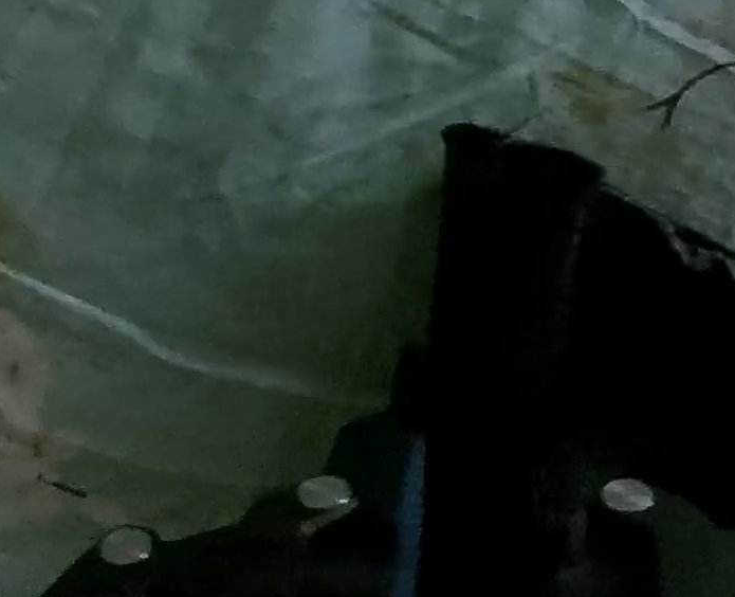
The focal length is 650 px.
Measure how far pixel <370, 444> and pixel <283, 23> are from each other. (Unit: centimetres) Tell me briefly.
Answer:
In the real scene, pixel <370, 444> and pixel <283, 23> are separated by 8.7 cm, point to point.
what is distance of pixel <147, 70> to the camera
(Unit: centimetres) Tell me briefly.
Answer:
The depth of pixel <147, 70> is 12.7 cm.
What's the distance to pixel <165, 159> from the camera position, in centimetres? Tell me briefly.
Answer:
Along the camera's viewing axis, pixel <165, 159> is 12.8 cm out.
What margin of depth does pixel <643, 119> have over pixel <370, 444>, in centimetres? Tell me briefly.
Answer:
The depth of pixel <643, 119> exceeds that of pixel <370, 444> by 2.9 cm.
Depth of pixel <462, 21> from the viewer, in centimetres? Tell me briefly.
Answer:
The range from the camera to pixel <462, 21> is 13.2 cm.
